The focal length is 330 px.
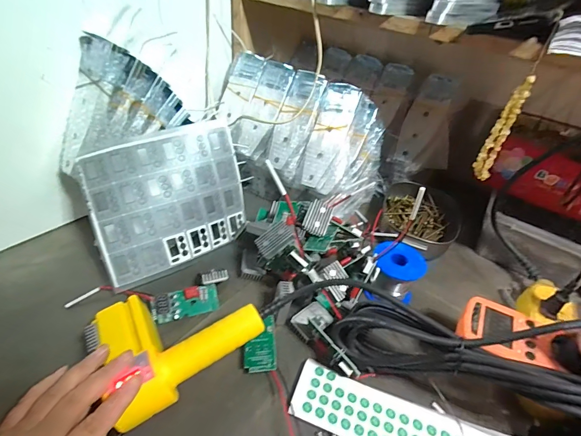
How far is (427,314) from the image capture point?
1.436 feet

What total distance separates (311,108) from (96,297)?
0.39 meters

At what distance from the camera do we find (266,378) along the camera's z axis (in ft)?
1.15

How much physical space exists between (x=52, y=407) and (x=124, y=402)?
56 mm

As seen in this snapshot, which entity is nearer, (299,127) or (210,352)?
(210,352)

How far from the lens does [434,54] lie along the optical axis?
25.47 inches

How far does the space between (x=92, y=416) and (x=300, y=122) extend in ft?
1.41

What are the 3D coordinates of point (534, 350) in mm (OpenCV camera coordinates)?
(238, 129, 326)

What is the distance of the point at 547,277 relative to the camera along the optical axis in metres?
0.48

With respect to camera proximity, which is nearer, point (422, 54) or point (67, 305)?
point (67, 305)

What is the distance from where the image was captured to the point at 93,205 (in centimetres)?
40.2

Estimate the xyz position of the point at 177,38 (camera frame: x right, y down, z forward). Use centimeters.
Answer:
(-17.6, -27.9, 52.0)

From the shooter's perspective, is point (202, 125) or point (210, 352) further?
point (202, 125)

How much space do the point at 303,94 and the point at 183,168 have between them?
0.723 ft

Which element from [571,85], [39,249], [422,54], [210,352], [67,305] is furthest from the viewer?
[422,54]

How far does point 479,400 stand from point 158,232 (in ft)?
1.36

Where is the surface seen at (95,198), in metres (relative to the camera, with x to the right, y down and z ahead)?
(-0.237, -0.024, 0.405)

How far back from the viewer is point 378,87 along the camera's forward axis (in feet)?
2.04

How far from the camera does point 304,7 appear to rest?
0.49m

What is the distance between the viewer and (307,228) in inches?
18.01

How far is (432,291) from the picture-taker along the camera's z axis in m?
0.47

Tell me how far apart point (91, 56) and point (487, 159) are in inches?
19.98

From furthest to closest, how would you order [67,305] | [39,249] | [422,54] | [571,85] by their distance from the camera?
1. [422,54]
2. [571,85]
3. [39,249]
4. [67,305]
